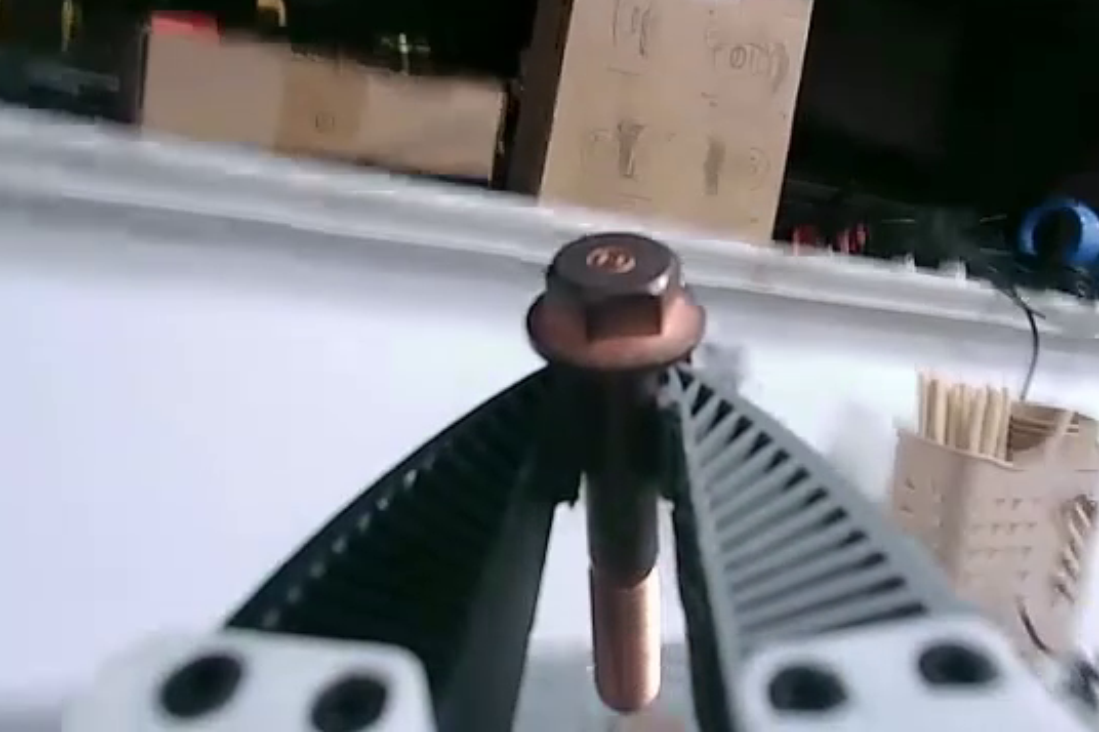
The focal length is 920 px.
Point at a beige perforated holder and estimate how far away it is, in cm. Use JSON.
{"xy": [999, 517], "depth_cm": 68.6}
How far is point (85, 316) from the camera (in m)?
0.476
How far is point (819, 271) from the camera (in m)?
0.735
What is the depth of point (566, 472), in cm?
12.3
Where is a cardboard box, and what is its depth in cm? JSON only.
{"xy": [663, 64], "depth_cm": 78.4}
